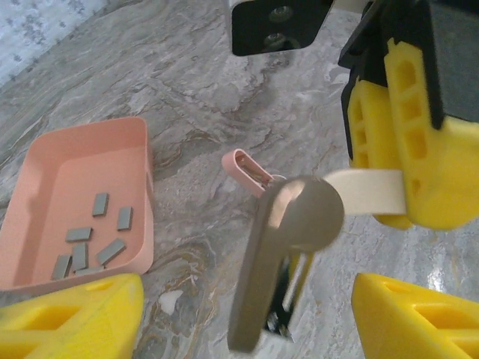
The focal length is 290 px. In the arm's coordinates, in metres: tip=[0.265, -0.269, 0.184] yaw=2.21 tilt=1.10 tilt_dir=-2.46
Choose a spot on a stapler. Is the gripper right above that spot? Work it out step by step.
Stapler: at (289, 218)
Where the gripper would land: (247, 290)
Gap right in the picture ≈ 0.014 m
Gap up in the picture ≈ 0.017 m
Picture right, in the arm's axes = (cos(yaw), sin(yaw)) = (cos(2.21), sin(2.21)) = (-0.597, 0.803)
Picture up, in the arm's axes = (-sin(yaw), cos(yaw)) = (-0.803, -0.597)
Move = gap right × picture right + gap up × picture up = 0.014 × (-0.597, 0.803) + 0.017 × (-0.803, -0.597) = (-0.022, 0.001) m
New position = tip + move = (0.265, -0.269) + (-0.022, 0.001) = (0.243, -0.268) m
Length of the move = √((-0.022)² + 0.001²) = 0.022 m
Lined up (within 0.02 m)? 0.022 ≥ 0.02, so no
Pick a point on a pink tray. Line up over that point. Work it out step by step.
Pink tray: at (149, 187)
Where the gripper would land: (247, 290)
Gap right in the picture ≈ -0.112 m
Gap up in the picture ≈ 0.144 m
Picture right, in the arm's axes = (cos(yaw), sin(yaw)) = (cos(2.21), sin(2.21)) = (-0.597, 0.803)
Picture up, in the arm's axes = (-sin(yaw), cos(yaw)) = (-0.803, -0.597)
Move = gap right × picture right + gap up × picture up = -0.112 × (-0.597, 0.803) + 0.144 × (-0.803, -0.597) = (-0.049, -0.176) m
New position = tip + move = (0.265, -0.269) + (-0.049, -0.176) = (0.216, -0.445) m
Length of the move = √((-0.049)² + (-0.176)²) = 0.183 m
Already lined up (within 0.02 m)? 0.183 ≥ 0.02, so no
